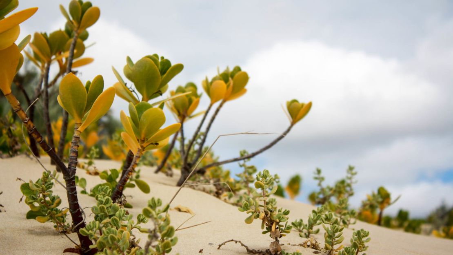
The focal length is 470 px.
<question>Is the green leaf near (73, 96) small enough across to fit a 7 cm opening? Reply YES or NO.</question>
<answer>YES.</answer>
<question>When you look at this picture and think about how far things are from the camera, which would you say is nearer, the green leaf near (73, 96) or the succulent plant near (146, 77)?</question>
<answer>The green leaf is nearer.</answer>
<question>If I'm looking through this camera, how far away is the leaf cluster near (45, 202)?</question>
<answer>Approximately 69.1 cm.</answer>
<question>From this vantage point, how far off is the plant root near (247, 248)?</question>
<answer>It's roughly 69.1 cm from the lens.</answer>
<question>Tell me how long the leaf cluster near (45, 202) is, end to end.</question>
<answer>9.1 cm or so.</answer>
